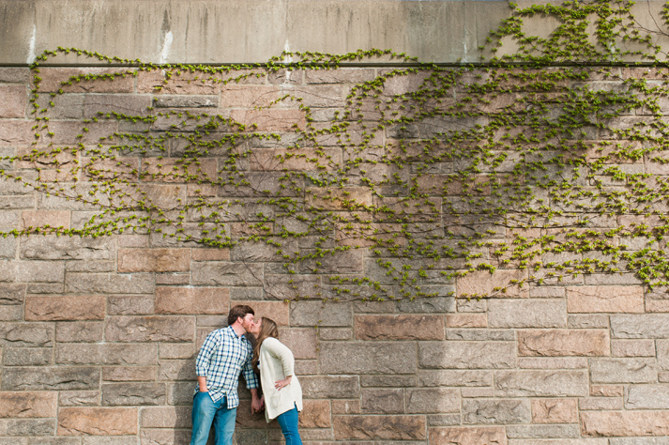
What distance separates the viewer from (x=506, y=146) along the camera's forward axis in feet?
18.5

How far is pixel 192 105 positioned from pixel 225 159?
64 centimetres

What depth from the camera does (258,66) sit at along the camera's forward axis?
18.8ft

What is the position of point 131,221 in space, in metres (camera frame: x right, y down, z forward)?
(-1.97, -0.01, 5.47)

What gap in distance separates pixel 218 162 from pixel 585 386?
4.14 meters

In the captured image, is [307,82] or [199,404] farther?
[307,82]

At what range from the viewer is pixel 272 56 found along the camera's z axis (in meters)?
5.71

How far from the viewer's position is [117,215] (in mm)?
5474

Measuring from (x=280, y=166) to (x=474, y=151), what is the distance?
1939 mm

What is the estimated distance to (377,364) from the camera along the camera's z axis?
529cm

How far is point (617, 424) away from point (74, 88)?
6.22 m

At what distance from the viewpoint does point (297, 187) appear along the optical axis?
554cm

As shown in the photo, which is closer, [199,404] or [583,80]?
[199,404]

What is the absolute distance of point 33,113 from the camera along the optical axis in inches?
222

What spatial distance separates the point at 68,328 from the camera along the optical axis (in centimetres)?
530

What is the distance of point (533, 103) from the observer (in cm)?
571

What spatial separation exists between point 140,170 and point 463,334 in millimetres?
3534

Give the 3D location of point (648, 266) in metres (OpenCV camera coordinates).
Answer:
(3.07, 0.43, 5.48)

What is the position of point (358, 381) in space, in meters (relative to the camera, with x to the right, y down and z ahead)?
(0.23, 1.50, 5.25)

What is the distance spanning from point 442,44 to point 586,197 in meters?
2.11
